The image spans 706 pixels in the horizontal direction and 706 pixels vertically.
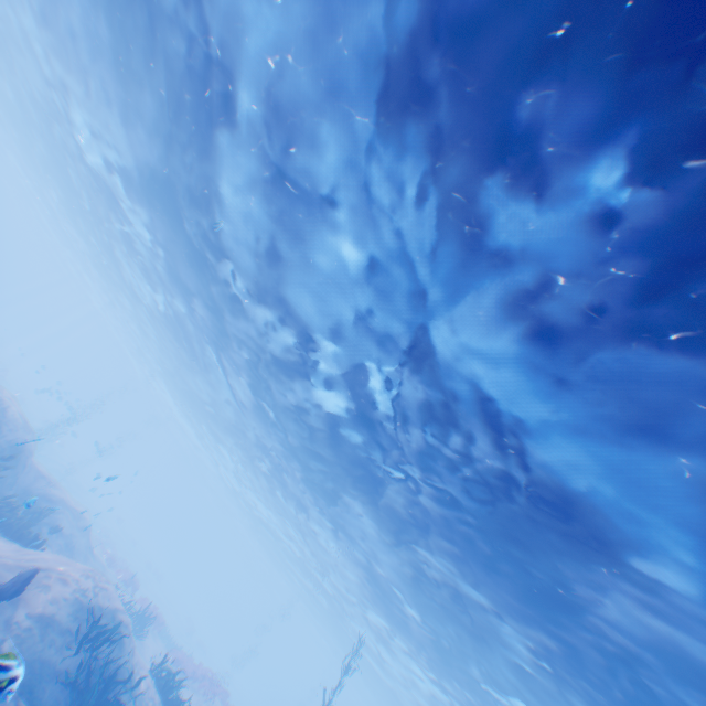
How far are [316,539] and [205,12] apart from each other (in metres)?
31.3

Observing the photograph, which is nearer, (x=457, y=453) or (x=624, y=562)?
(x=624, y=562)

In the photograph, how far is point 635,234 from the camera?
528 cm

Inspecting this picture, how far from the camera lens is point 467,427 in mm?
9867

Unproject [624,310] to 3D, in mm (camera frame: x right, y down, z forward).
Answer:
(4505, -704, 5848)

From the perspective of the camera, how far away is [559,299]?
649 cm

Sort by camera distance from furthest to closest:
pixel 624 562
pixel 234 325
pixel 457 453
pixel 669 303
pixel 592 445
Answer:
pixel 234 325 > pixel 457 453 > pixel 624 562 > pixel 592 445 > pixel 669 303

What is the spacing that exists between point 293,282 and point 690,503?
11.7 m

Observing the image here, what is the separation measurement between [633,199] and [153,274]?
27.6m

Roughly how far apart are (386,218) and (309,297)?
479cm

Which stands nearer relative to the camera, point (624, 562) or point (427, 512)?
point (624, 562)

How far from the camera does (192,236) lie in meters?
17.2

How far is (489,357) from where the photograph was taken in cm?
822

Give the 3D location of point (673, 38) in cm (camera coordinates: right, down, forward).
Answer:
(379, -373, 418)

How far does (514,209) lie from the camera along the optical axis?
20.7 feet

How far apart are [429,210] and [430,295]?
1960mm

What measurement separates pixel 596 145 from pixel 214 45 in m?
10.3

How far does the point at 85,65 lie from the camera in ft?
54.2

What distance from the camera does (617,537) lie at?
808cm

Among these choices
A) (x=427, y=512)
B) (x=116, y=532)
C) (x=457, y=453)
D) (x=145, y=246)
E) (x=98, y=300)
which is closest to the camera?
(x=457, y=453)

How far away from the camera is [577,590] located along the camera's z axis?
9852mm

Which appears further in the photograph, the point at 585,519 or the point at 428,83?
the point at 585,519

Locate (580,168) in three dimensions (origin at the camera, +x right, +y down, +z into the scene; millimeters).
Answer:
(3466, -2811, 5371)
